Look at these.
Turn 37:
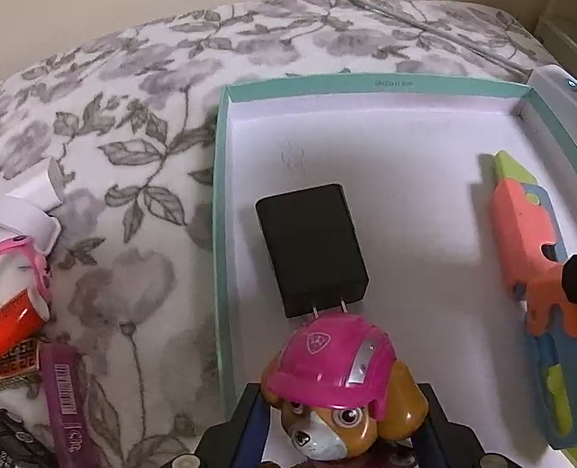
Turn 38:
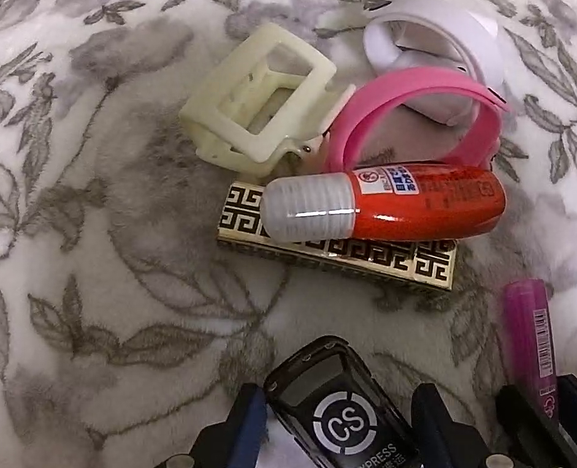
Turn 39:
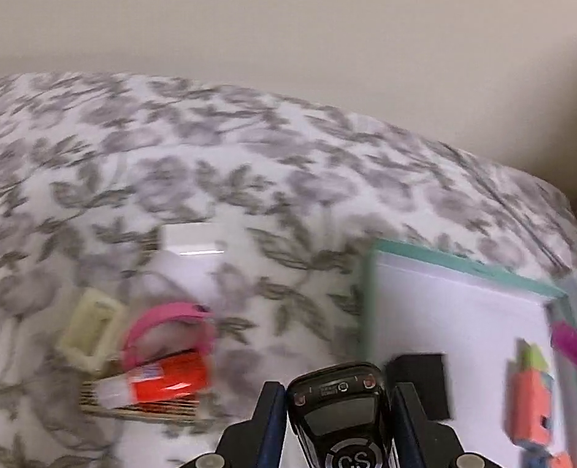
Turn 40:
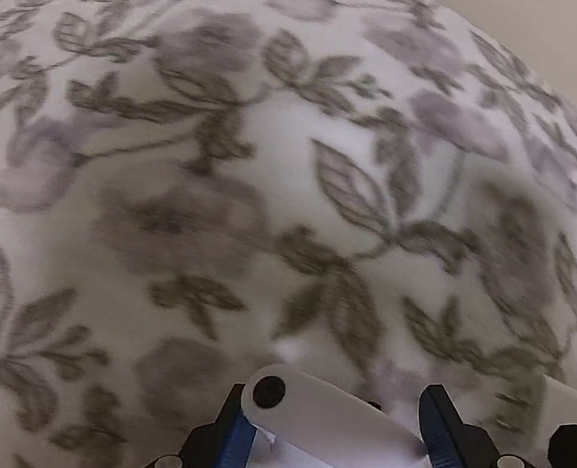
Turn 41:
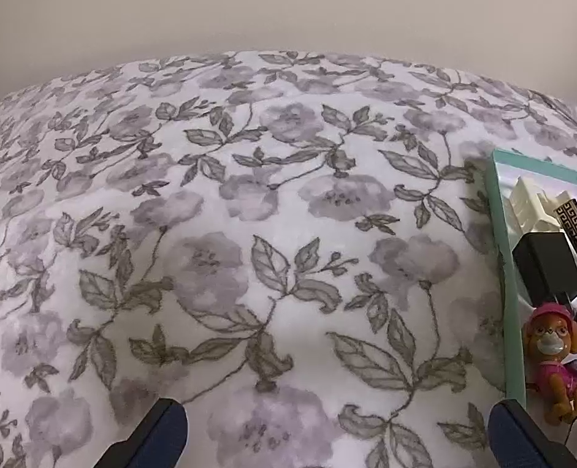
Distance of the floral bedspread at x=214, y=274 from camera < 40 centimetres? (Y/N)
Y
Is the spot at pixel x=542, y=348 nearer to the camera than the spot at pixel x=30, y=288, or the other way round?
the spot at pixel x=542, y=348
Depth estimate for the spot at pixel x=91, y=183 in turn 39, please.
32.9 centimetres
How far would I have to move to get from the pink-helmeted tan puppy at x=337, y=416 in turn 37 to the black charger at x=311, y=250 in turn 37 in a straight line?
8.6 centimetres
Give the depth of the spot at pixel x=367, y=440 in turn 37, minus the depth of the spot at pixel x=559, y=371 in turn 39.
-20.2 centimetres
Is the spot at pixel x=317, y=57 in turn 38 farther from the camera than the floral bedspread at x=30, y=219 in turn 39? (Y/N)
N
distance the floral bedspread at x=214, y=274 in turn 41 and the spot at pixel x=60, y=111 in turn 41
45.5 centimetres
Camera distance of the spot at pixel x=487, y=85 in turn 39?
43.3 centimetres
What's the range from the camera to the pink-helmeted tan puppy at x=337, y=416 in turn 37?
8.2 centimetres
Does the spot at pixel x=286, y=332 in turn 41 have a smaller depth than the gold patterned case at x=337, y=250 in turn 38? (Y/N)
N
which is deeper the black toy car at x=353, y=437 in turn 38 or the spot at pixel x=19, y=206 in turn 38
the spot at pixel x=19, y=206 in turn 38
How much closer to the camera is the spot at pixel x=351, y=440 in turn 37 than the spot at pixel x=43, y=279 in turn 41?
20.5 centimetres
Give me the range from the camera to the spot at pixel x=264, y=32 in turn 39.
42.7 centimetres
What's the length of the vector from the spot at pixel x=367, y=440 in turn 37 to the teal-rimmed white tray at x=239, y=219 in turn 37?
14.3 centimetres
